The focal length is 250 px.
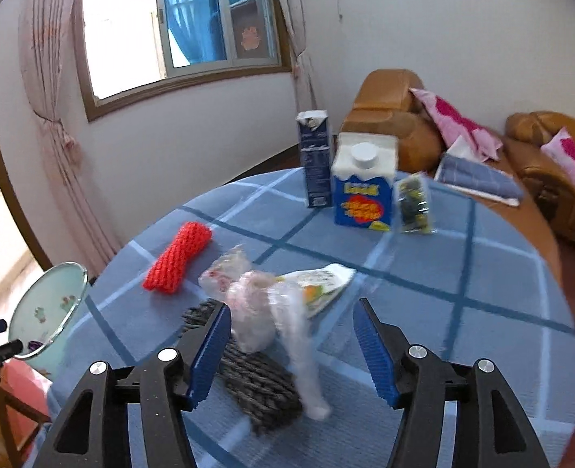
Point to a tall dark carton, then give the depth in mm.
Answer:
(315, 158), 318 mm

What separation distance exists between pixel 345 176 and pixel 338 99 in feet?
7.82

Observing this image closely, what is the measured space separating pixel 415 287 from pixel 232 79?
1861 mm

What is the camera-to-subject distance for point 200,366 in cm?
7.1

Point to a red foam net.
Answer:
(179, 255)

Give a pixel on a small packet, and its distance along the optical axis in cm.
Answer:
[414, 202], 30.8 cm

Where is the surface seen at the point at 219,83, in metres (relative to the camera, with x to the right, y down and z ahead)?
(-0.473, -1.052, 1.474)

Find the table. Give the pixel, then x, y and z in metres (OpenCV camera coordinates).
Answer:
(434, 333), at (0.123, 0.082, 0.172)

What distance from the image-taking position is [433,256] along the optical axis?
24.5 centimetres

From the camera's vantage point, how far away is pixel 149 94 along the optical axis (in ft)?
3.58

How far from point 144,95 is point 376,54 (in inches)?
79.07

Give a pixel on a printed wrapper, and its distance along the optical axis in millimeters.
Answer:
(321, 284), 219 millimeters

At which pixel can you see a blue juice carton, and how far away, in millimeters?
[364,187], 279 millimeters

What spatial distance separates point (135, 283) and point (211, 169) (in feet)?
5.04

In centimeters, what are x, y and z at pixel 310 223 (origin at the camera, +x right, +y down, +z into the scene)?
(3.0, -1.4, 32.9)

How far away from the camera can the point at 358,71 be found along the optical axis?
1987 mm

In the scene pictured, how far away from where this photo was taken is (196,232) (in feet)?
0.97

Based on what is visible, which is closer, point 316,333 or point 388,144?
point 316,333

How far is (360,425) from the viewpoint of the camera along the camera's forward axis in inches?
4.95

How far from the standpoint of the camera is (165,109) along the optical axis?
4.015ft

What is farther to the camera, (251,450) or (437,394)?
(251,450)

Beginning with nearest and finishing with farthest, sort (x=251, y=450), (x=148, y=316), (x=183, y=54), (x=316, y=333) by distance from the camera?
(x=251, y=450) < (x=316, y=333) < (x=148, y=316) < (x=183, y=54)

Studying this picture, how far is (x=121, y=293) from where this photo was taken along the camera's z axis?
24.5 cm
